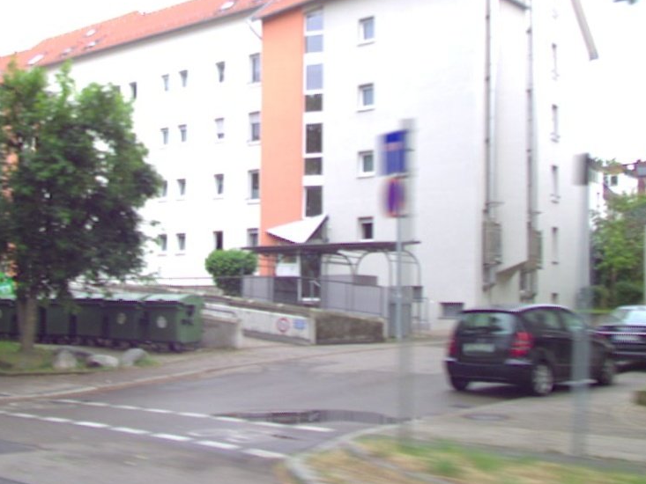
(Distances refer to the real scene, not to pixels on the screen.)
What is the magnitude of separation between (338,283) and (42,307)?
1202 centimetres

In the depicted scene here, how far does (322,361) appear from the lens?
70.4 ft

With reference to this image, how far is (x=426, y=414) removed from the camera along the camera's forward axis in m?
13.1

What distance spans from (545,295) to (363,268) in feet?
27.7

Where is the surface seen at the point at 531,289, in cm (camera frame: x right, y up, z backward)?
(836, -187, -3706)

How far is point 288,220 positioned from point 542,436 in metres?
27.3

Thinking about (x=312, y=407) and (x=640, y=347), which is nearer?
(x=312, y=407)

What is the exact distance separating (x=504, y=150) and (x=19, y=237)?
71.1ft

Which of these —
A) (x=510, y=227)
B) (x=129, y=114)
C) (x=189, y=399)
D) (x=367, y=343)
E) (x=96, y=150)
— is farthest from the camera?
(x=510, y=227)

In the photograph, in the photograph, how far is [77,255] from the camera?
1860 centimetres

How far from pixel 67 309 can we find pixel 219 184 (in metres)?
22.8

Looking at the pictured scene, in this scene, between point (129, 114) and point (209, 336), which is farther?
point (209, 336)

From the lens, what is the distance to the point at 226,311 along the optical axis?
26551 millimetres

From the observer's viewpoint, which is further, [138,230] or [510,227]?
[510,227]

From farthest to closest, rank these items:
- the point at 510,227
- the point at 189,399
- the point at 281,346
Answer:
the point at 510,227 > the point at 281,346 > the point at 189,399

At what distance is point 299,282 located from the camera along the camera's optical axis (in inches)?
1303

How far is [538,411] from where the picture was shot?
13.4 meters

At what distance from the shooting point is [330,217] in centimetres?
3707

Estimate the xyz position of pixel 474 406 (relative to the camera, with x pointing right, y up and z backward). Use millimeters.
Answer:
(2428, -2613, -14690)

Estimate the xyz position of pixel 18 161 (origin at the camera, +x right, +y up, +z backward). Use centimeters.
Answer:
(-702, 183, -1966)

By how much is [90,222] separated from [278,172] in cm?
1940

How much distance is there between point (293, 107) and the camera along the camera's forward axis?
3800cm

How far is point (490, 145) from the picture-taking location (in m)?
34.3
